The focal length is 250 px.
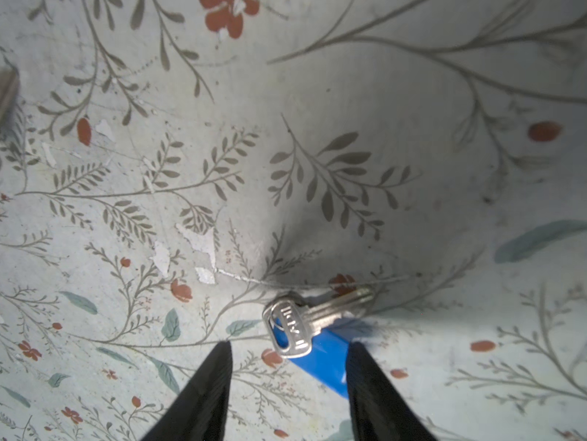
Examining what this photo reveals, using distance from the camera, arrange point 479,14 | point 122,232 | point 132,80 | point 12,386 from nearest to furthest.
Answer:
point 479,14, point 132,80, point 122,232, point 12,386

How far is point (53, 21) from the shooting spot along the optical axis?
9.0 centimetres

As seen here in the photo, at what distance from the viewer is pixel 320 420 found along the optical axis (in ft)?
0.458

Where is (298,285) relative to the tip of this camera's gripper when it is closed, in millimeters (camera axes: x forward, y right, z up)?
(15, 5, 21)

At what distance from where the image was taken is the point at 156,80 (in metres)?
0.090

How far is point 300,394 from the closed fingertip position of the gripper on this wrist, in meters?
0.057

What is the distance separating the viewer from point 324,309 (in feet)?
0.360

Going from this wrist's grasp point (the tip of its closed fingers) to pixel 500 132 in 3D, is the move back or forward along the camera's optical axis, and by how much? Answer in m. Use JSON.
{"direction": "back", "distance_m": 0.020}

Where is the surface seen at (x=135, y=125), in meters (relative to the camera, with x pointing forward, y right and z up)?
(0.099, -0.064, 0.036)

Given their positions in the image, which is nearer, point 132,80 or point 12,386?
point 132,80

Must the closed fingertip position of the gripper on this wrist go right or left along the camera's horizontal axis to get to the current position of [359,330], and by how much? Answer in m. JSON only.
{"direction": "right", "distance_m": 0.032}

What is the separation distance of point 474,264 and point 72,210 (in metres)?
0.181

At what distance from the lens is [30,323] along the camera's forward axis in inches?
6.51

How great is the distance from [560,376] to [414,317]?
0.058m

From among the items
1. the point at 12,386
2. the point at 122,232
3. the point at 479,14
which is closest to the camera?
the point at 479,14

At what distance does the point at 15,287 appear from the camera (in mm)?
154

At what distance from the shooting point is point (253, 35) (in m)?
0.079

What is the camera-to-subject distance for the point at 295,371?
130 mm

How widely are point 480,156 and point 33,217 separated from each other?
0.671 ft

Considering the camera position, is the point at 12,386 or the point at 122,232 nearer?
the point at 122,232

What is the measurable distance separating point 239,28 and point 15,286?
0.659ft

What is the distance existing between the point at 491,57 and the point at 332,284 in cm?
8.7

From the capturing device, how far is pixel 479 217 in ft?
0.280

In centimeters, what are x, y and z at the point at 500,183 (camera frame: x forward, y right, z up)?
(8.0, 6.7, 1.1)

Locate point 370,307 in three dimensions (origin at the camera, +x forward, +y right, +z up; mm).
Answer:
(107, 33, -35)

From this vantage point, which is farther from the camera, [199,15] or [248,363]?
[248,363]
